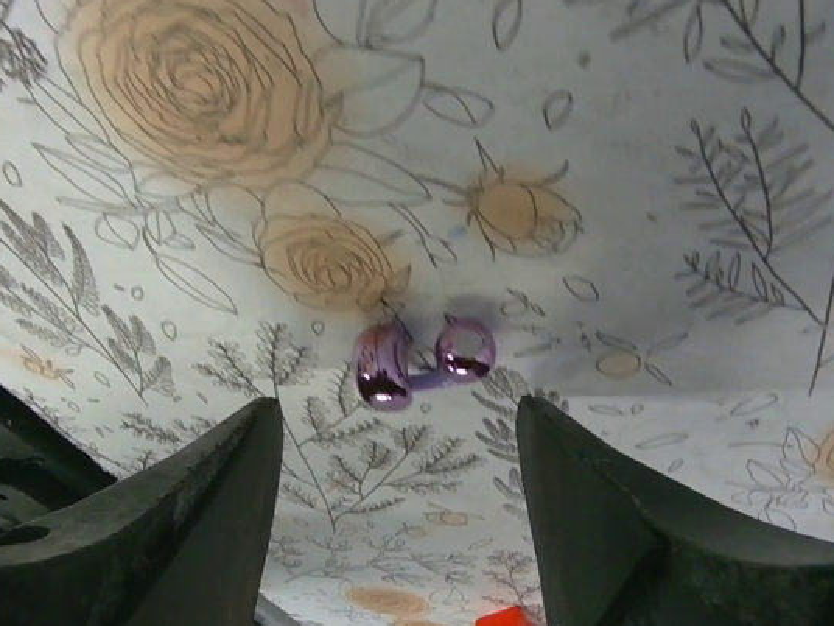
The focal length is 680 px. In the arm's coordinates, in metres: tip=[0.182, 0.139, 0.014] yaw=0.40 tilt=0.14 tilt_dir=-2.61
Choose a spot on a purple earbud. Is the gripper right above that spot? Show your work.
Purple earbud: at (466, 344)
Spot straight below the gripper: (403, 379)
Offset right in the picture ~ 0.013 m
Offset up in the picture ~ 0.018 m
Picture right, in the arm's axes = (cos(yaw), sin(yaw)) = (cos(0.40), sin(0.40)) = (0.921, 0.389)
Picture up, in the arm's axes = (-sin(yaw), cos(yaw)) = (-0.389, 0.921)
Move = offset right * picture right + offset up * picture up = 0.013 * (0.921, 0.389) + 0.018 * (-0.389, 0.921) = (0.005, 0.022) m
New position = tip + move = (0.182, 0.139) + (0.005, 0.022) = (0.187, 0.161) m
Distance to move = sqrt(0.005**2 + 0.022**2) = 0.023 m
Lined up (within 0.02 m)? 0.023 >= 0.02, so no
